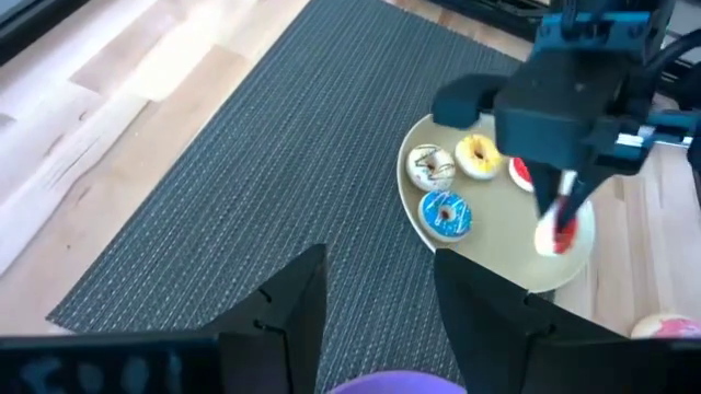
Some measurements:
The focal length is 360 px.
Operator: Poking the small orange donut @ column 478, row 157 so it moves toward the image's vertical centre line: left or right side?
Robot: right
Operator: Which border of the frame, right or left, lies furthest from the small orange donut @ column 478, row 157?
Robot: left
